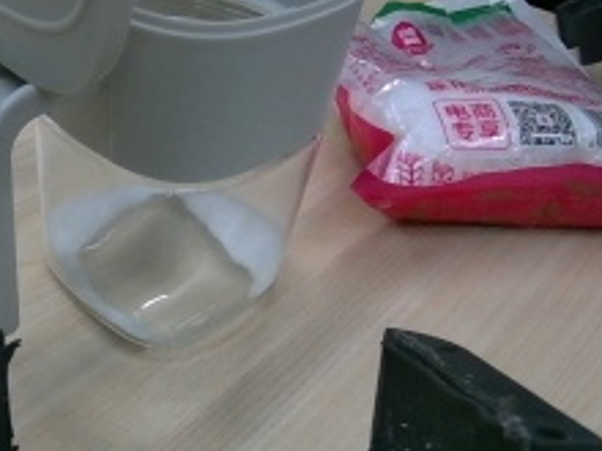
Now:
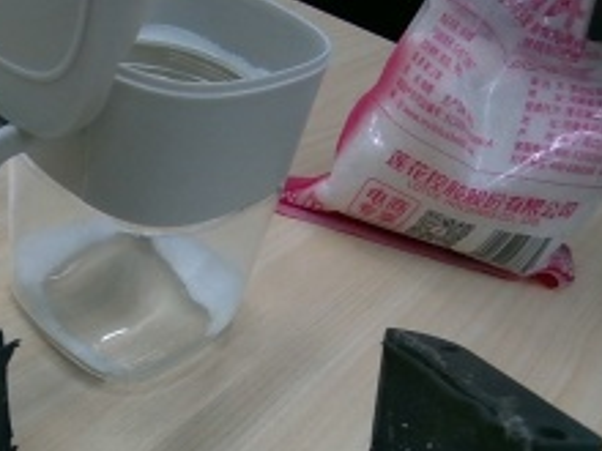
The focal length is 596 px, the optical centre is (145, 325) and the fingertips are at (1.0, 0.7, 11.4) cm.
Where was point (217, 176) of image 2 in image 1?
[248, 123]
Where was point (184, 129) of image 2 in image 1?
[208, 75]
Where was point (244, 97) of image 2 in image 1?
[270, 35]
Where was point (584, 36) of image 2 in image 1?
out of view
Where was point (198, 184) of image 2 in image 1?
[228, 134]
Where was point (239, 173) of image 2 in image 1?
[270, 119]
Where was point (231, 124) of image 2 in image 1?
[257, 66]
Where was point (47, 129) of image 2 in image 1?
[66, 85]
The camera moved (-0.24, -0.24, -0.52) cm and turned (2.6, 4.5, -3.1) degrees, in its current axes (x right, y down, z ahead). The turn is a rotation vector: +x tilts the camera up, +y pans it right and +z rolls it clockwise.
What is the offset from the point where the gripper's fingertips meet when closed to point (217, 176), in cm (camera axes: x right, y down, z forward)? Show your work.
Match in image 1: (248, 123)
Lens distortion: small
With the camera's turn undone = (248, 123) rotated by (-2.6, -4.5, 3.1) degrees = (209, 159)
Disparity in y = 159 - 176 = -17 px
Pixels from centre = 159 - 325 = -166 px
Depth = (focal length * move down - pixels from centre * move ahead) / disparity = (596 * (-0.24) - (-166) * (-0.52)) / (-17) = (-143.04 - 86.32) / (-17) = -229.36 / (-17) = 13.5 cm
Right of the camera = (x - centre x) * depth / focal length = (217 - 145) * 13.5 / 596 = 1.6 cm
Down from the camera = (y - centre y) * depth / focal length = (176 - 325) * 13.5 / 596 = -3.4 cm
From the fingertips = (right, down, depth) - fingertips = (1.6, -3.4, 13.5) - (1.0, 0.7, 11.4) = (0.6, -4.1, 2.1) cm
Between the fingers? no
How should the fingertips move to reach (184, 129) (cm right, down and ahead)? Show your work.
Match in image 1: (208, 75)
Lens distortion: small
With the camera's turn undone = (208, 75) rotated by (-2.6, -4.5, 3.1) degrees = (173, 110)
Disparity in y = 110 - 129 = -19 px
Pixels from centre = 110 - 325 = -215 px
Depth = (focal length * move down - pixels from centre * move ahead) / disparity = (596 * (-0.24) - (-215) * (-0.52)) / (-19) = (-143.04 - 111.8) / (-19) = -254.84 / (-19) = 13.4 cm
Right of the camera = (x - centre x) * depth / focal length = (184 - 145) * 13.4 / 596 = 0.9 cm
Down from the camera = (y - centre y) * depth / focal length = (129 - 325) * 13.4 / 596 = -4.4 cm
From the fingertips = (right, down, depth) - fingertips = (0.9, -4.4, 13.4) - (1.0, 0.7, 11.4) = (-0.1, -5.1, 2.0) cm
Between the fingers? no
